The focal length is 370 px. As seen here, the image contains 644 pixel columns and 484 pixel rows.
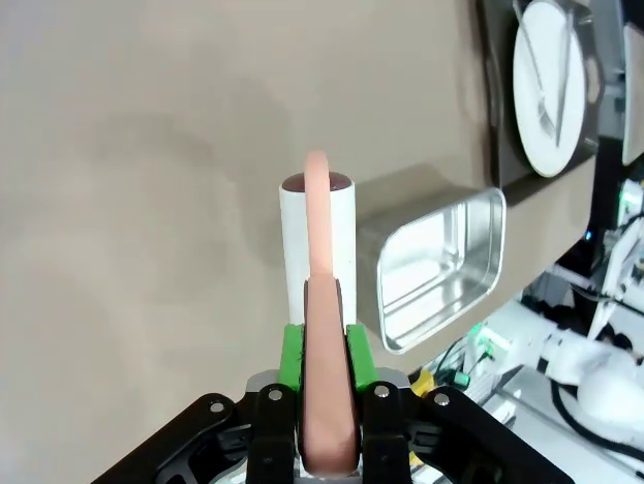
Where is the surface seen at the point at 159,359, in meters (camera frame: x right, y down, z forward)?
(-0.131, 0.094, 0.273)

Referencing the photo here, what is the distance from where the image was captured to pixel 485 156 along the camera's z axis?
0.422 meters

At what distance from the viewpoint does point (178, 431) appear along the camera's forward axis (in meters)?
0.091

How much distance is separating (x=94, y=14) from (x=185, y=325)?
0.238 m

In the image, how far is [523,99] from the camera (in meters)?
0.398

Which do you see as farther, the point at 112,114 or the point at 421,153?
the point at 421,153

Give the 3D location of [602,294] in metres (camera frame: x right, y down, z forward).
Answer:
(1.372, 0.250, 1.464)

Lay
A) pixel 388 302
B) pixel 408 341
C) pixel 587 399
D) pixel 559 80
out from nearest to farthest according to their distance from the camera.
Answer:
1. pixel 408 341
2. pixel 388 302
3. pixel 559 80
4. pixel 587 399

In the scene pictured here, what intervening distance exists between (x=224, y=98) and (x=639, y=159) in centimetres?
207.3

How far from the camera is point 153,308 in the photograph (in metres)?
0.260

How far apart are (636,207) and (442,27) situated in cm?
160.5

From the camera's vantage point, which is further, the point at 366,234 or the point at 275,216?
the point at 366,234

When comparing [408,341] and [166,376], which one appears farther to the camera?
[408,341]

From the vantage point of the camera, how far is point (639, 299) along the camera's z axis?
2.107 meters

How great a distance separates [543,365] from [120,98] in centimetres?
85.4

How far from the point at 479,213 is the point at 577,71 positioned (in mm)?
354

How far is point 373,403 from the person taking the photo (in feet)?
0.338

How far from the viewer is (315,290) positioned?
15.8 centimetres

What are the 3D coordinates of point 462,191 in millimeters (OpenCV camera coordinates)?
(152, -55, 385)

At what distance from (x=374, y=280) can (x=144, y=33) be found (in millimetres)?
255

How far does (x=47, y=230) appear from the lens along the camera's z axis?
0.203m

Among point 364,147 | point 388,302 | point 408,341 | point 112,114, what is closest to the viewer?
point 112,114

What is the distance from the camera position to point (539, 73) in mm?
411
